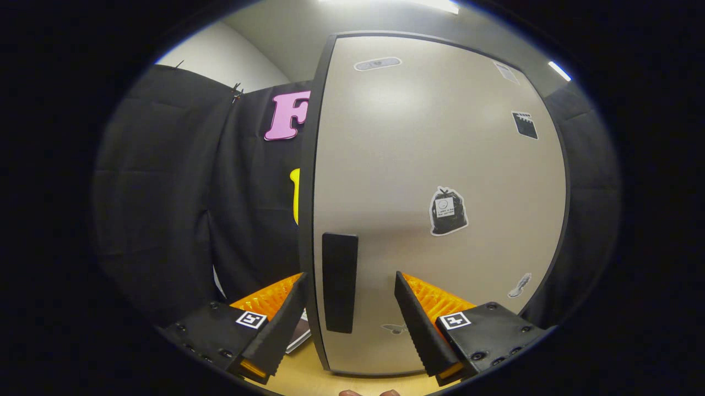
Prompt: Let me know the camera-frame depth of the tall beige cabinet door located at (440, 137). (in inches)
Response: 5.5 inches

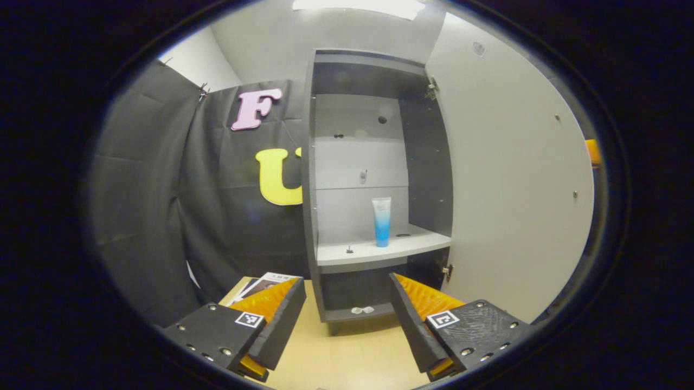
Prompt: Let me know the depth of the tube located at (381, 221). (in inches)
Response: 16.1 inches

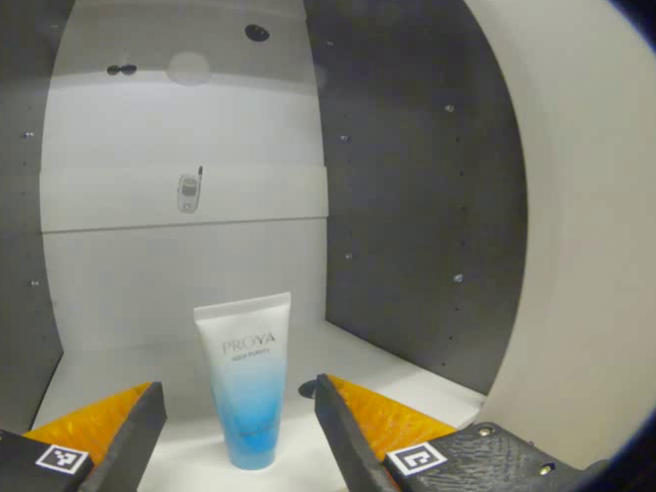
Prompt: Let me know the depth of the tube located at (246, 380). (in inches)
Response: 5.4 inches

